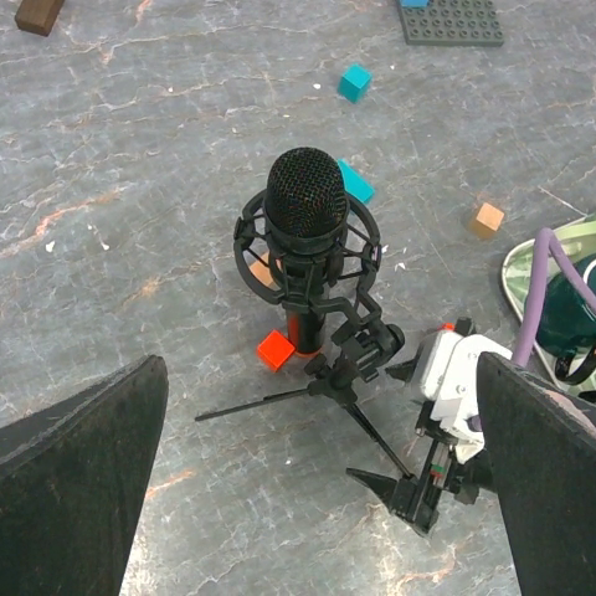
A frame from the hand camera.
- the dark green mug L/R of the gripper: Right
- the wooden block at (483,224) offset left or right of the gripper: 0.17 m right
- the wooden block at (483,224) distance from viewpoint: 0.55 m
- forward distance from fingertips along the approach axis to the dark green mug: 0.21 m
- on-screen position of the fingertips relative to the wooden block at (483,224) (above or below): Below
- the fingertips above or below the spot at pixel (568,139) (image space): Below
